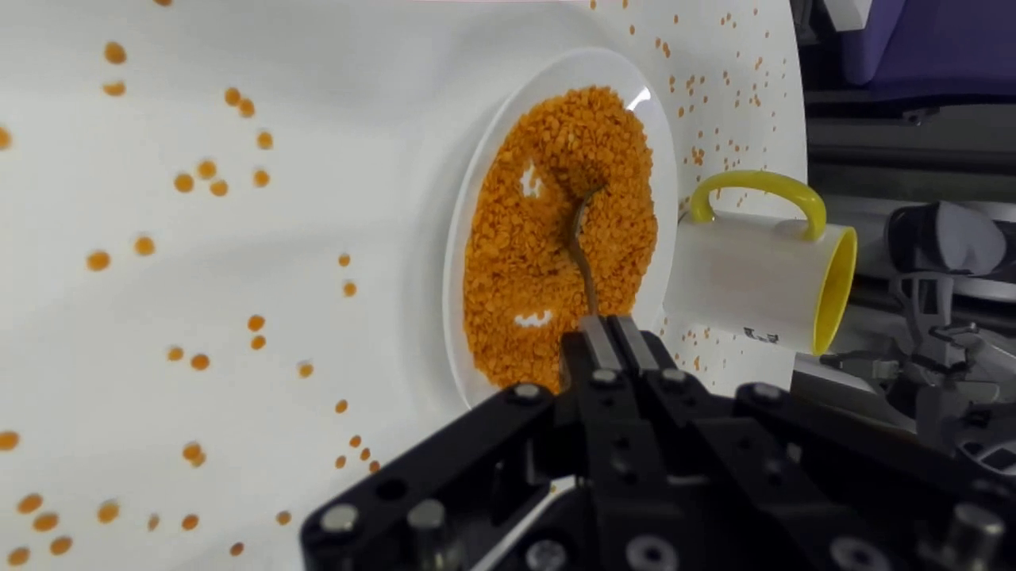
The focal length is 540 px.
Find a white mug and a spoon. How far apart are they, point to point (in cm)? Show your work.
White mug: at (763, 268), depth ≈ 32.1 cm
Spoon: at (580, 212), depth ≈ 24.9 cm
Offset across the image ≈ 12.1 cm
Depth offset = 32.1 − 24.9 = 7.2 cm
Distance = √(offset across the image² + depth offset²) = √(12.1² + 7.2²) = 14.1 cm
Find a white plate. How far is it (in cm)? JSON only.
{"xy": [594, 66], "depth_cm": 23.6}
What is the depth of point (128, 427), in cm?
14.1
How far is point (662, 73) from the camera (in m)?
0.311
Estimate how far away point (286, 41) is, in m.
0.151
